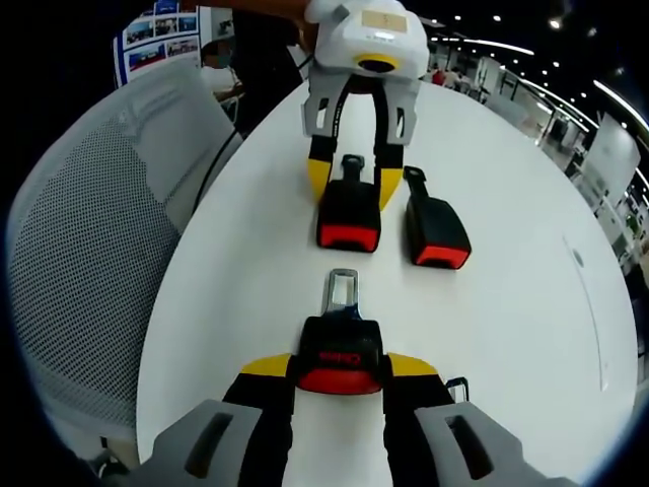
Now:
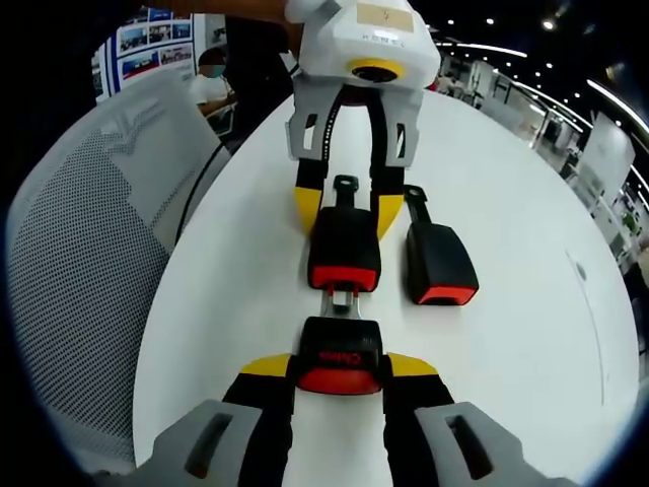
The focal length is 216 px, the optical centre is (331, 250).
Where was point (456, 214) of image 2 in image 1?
[457, 196]
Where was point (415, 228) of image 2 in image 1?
[413, 200]
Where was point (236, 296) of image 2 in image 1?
[250, 257]
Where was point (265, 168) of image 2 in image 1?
[276, 150]
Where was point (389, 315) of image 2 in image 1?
[389, 275]
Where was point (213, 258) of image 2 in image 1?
[228, 225]
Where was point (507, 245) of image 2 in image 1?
[503, 224]
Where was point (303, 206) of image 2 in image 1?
[314, 177]
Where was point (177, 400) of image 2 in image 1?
[186, 355]
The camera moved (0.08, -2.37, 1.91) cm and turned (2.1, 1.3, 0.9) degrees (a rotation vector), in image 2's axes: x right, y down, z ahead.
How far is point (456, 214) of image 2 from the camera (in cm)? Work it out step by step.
Same point in image 1: (457, 196)
Lens distortion: too large to triangulate
Estimated depth ~ 23.0 cm
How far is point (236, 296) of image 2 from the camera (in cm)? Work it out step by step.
Same point in image 1: (250, 257)
Lens distortion: too large to triangulate
Estimated depth ~ 15.7 cm
